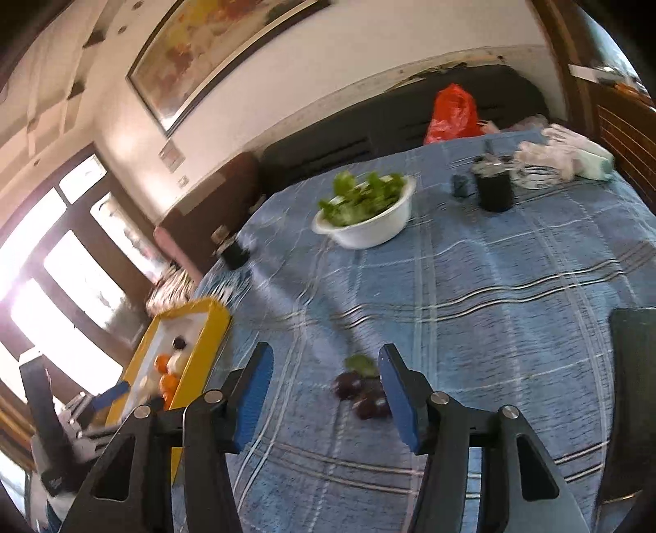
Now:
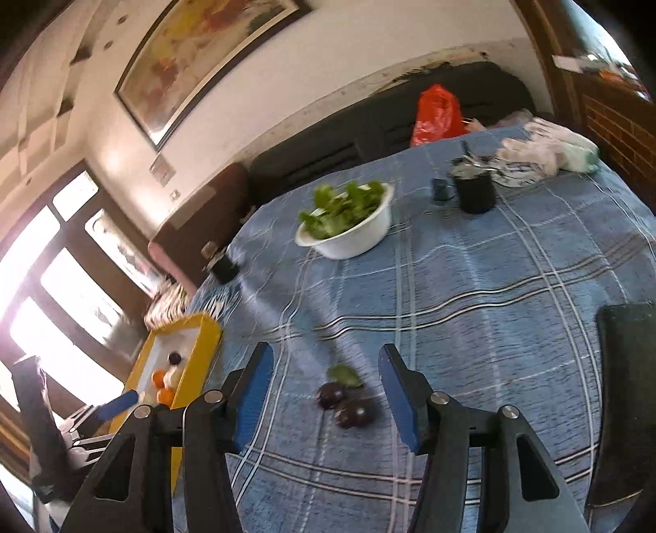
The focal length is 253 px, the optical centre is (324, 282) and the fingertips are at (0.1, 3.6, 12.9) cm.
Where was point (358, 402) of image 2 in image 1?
[377, 392]
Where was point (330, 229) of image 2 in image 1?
[349, 218]
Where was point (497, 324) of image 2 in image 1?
[517, 319]
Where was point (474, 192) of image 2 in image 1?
[494, 190]
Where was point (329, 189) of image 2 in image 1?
[350, 178]
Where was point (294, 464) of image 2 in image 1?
[307, 456]
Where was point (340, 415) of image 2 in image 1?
[358, 406]
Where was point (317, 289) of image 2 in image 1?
[334, 277]
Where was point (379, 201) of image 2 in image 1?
[400, 193]
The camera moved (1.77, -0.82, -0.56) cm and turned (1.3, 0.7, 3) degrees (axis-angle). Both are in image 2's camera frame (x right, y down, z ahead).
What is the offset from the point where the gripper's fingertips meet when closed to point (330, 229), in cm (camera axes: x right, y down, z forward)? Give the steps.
Match in image 1: (349, 218)
Lens distortion: small
Corrected for the turn = (349, 218) rotated by (-1.3, -0.7, -3) degrees = (343, 223)
Parallax in x = 343 − 330 = 13 px
Pixels from centre = 343 − 324 = 19 px
Depth = (focal length × move right − pixels from centre × move ahead) ÷ parallax = (253 × 1.77 − 19 × (-0.56)) ÷ 13 = (447.81 − (-10.64)) ÷ 13 = 458.45 ÷ 13 = 35.3 cm
Right of the camera = (x − centre x) × depth ÷ focal length = (330 − 324) × 35.3 ÷ 253 = 0.8 cm
Down from the camera = (y − centre y) × depth ÷ focal length = (229 − 282) × 35.3 ÷ 253 = -7.4 cm
From the fingertips = (right, down, depth) − fingertips = (0.8, -7.4, 35.3) − (0.1, 3.6, 12.9) = (0.7, -11.0, 22.4) cm
Between the fingers? no
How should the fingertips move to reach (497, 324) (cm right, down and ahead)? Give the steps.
Match in image 1: (517, 319)
Lens distortion: too large to triangulate
Estimated depth ≈ 17.3 cm
Right of the camera ≈ 14.5 cm
Down from the camera ≈ 3.5 cm
From the fingertips = (right, down, depth) − fingertips = (14.5, 3.5, 17.3) − (0.1, 3.6, 12.9) = (14.4, -0.1, 4.4) cm
Between the fingers? no
